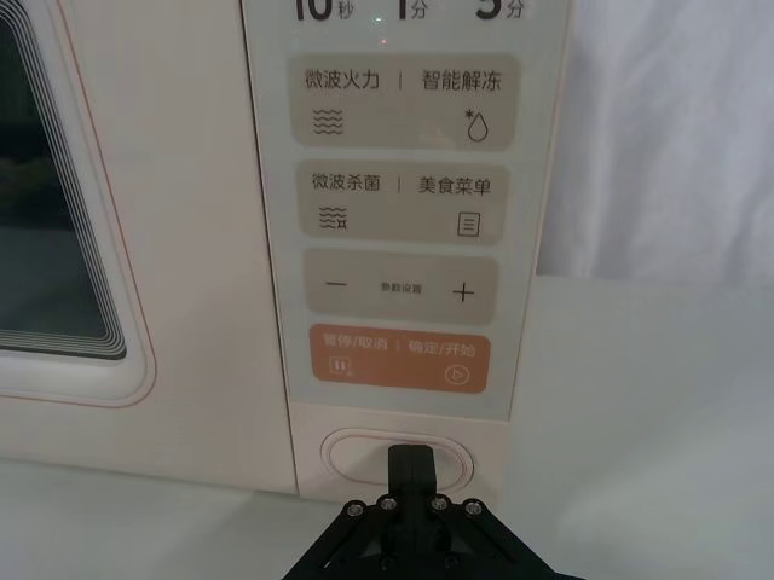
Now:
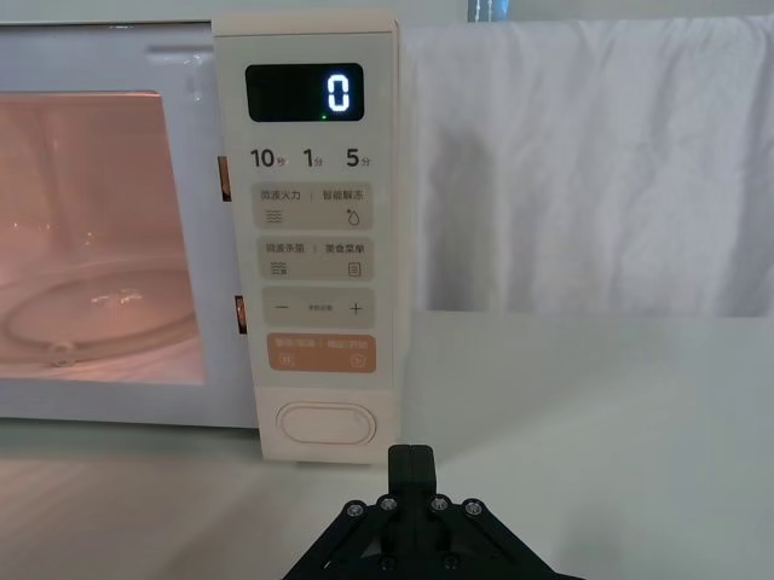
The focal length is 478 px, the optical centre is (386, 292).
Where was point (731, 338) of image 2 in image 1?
out of view
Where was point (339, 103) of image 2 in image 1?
out of view
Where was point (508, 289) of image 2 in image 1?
[599, 249]
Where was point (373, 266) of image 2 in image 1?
[502, 219]
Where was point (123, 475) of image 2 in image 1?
[107, 503]
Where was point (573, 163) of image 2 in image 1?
[709, 86]
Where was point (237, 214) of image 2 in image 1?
[263, 116]
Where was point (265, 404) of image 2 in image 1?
[305, 427]
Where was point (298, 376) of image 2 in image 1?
[357, 391]
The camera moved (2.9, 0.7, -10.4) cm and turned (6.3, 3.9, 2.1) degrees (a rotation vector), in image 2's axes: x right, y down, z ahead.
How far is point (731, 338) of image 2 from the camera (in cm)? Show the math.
In image 1: out of view, so can't triangulate
Estimated depth: about 47.0 cm
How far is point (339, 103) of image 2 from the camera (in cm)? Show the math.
In image 1: out of view, so can't triangulate
Estimated depth: about 21.2 cm
